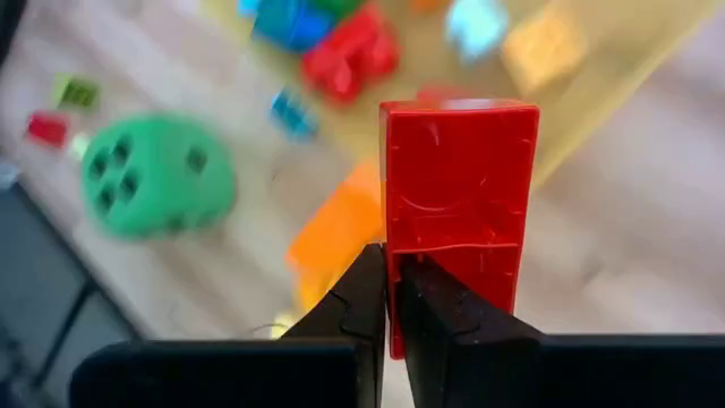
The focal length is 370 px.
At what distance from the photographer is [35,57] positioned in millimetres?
432

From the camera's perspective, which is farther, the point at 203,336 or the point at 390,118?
the point at 203,336

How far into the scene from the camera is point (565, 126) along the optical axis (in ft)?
0.724

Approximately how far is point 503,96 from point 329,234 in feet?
0.466

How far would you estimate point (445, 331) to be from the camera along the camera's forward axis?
6.2 cm

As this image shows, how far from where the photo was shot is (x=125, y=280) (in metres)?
0.368

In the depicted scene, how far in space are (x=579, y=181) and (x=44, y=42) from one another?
1.853 ft

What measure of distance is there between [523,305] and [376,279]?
0.183 metres

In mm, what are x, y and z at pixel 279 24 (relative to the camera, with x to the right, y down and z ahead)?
(-55, -121, 250)

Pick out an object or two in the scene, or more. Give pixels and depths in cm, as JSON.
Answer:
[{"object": "red block", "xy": [459, 193], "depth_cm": 8.8}]

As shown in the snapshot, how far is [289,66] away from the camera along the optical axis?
0.297 m

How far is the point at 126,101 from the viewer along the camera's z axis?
371 millimetres

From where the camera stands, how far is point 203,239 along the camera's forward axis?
329 millimetres

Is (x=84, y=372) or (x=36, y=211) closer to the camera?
(x=84, y=372)

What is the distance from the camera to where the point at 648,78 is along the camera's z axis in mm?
205

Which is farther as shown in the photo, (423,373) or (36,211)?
(36,211)

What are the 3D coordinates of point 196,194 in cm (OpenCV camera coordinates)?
(-11.9, -0.7, 26.8)

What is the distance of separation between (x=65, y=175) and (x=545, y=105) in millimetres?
478
